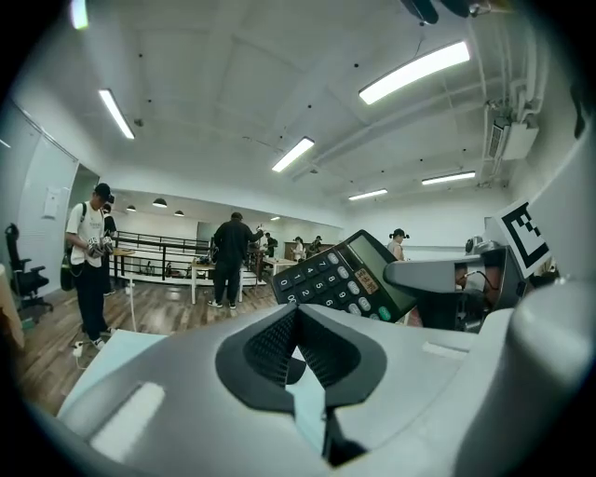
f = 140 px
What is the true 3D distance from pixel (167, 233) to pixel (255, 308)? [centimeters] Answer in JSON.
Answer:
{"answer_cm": 707.2}
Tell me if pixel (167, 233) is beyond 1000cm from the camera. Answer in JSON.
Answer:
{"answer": false}
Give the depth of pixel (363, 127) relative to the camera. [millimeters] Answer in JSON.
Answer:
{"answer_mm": 2147}
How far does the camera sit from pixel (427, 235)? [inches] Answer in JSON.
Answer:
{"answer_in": 134.9}
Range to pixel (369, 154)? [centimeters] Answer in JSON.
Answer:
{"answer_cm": 281.1}
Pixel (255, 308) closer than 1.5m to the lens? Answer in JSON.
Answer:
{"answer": false}
